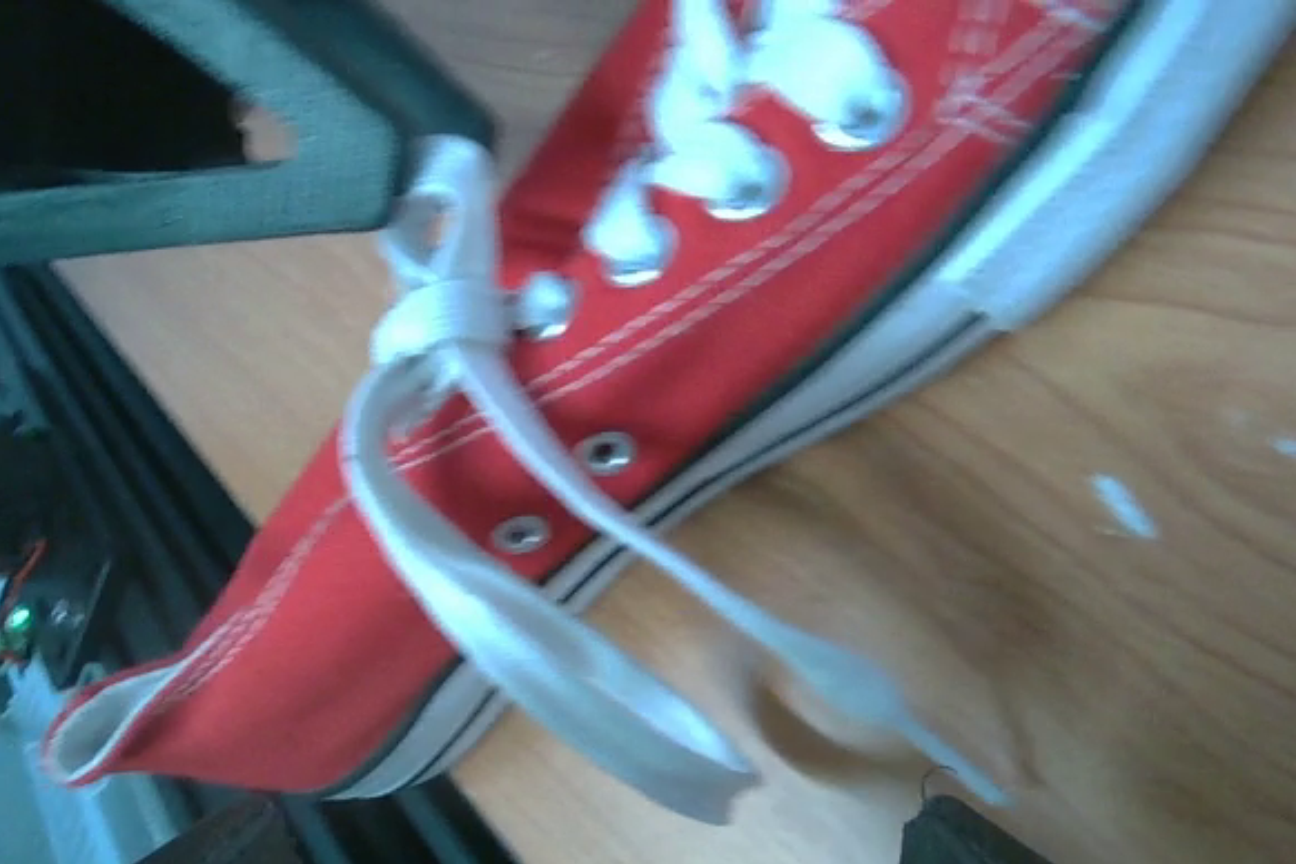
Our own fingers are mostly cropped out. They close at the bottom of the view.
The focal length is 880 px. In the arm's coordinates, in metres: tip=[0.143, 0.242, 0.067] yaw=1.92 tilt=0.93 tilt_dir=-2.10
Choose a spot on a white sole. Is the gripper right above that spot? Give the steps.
White sole: at (1170, 83)
Spot straight below the gripper: (744, 820)
Error right in the picture: about 0.059 m
Error up in the picture: about 0.086 m
Picture right, in the arm's axes = (cos(yaw), sin(yaw)) = (cos(1.92), sin(1.92)) = (-0.342, 0.940)
Picture up, in the arm's axes = (-sin(yaw), cos(yaw)) = (-0.940, -0.342)
Move = error right * picture right + error up * picture up = 0.059 * (-0.342, 0.940) + 0.086 * (-0.940, -0.342) = (-0.101, 0.026) m
New position = tip + move = (0.143, 0.242) + (-0.101, 0.026) = (0.042, 0.268) m
Length of the move = sqrt((-0.101)^2 + 0.026^2) = 0.104 m
Lined up (within 0.02 m)? 0.104 >= 0.02, so no
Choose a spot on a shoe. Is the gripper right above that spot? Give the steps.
Shoe: at (784, 210)
Spot straight below the gripper: (744, 820)
Error right in the picture: about 0.019 m
Error up in the picture: about 0.076 m
Picture right, in the arm's axes = (cos(yaw), sin(yaw)) = (cos(1.92), sin(1.92)) = (-0.342, 0.940)
Picture up, in the arm's axes = (-sin(yaw), cos(yaw)) = (-0.940, -0.342)
Move = error right * picture right + error up * picture up = 0.019 * (-0.342, 0.940) + 0.076 * (-0.940, -0.342) = (-0.078, -0.008) m
New position = tip + move = (0.143, 0.242) + (-0.078, -0.008) = (0.065, 0.234) m
Length of the move = sqrt((-0.078)^2 + (-0.008)^2) = 0.078 m
Lined up (within 0.02 m)? 0.078 >= 0.02, so no
